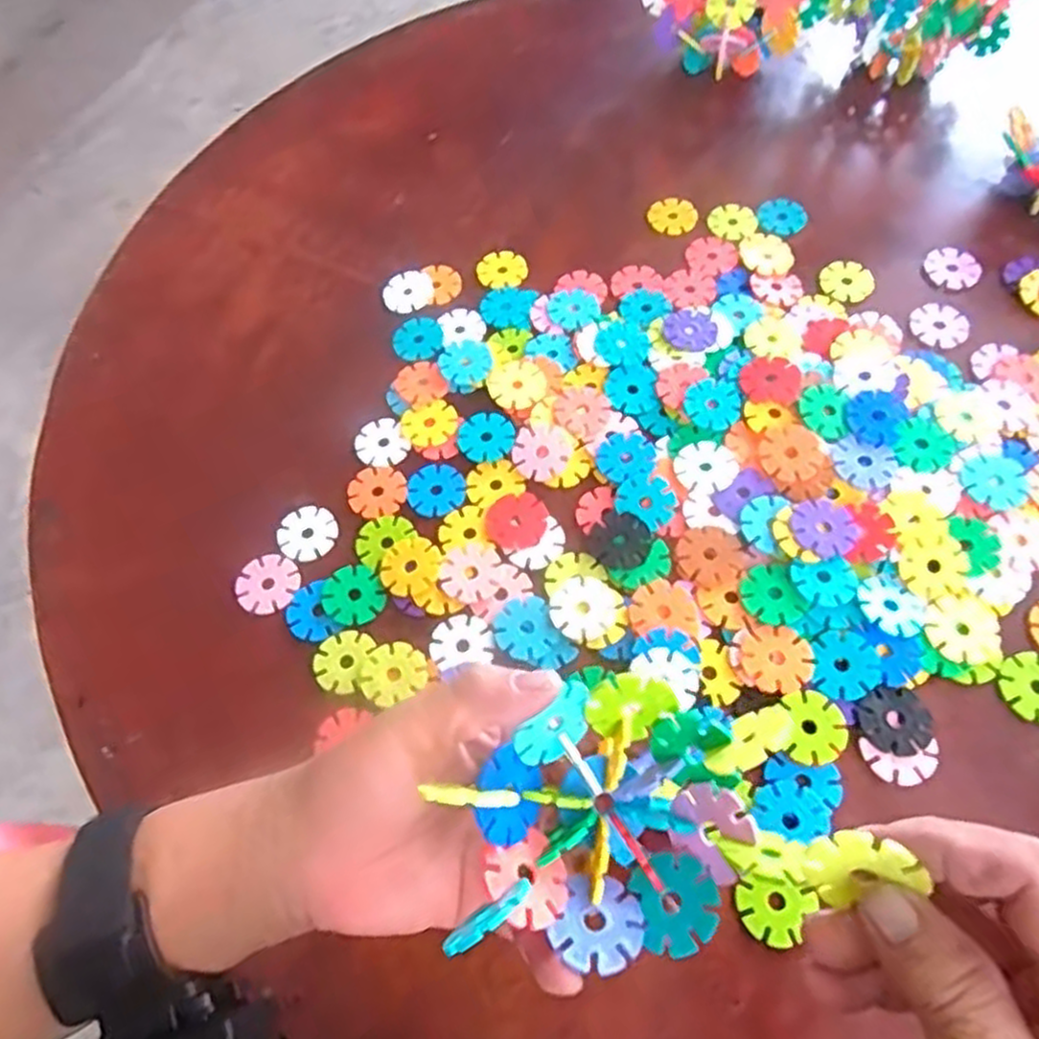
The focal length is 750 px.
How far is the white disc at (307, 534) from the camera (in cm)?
40.6
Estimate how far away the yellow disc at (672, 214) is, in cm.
50.3
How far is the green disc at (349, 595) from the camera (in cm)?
38.1
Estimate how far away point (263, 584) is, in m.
0.390
